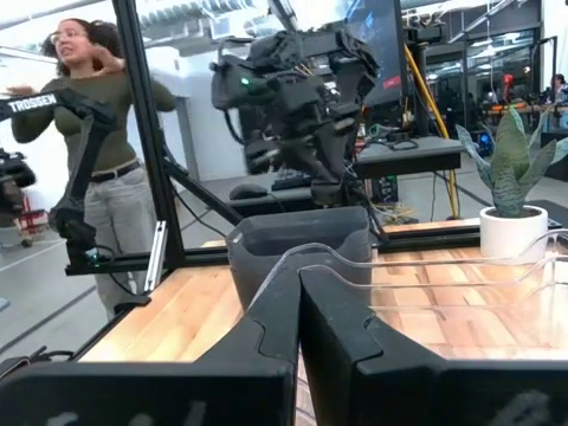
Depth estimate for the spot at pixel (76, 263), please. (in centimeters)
The spot at pixel (76, 263) is at a depth of 83.6 centimeters.
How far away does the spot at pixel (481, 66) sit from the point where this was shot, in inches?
From the lens, the spot at pixel (481, 66) is about 178.5 inches away.
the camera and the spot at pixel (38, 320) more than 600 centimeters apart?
nope
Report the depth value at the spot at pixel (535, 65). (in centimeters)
Relative to the camera, the spot at pixel (535, 65) sits at a depth of 446.2 centimeters.
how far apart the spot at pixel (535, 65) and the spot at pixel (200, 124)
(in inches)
In the real scene, the spot at pixel (535, 65) and the spot at pixel (200, 124) are separated by 152.7 inches, point to point.
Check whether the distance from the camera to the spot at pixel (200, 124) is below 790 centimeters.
yep
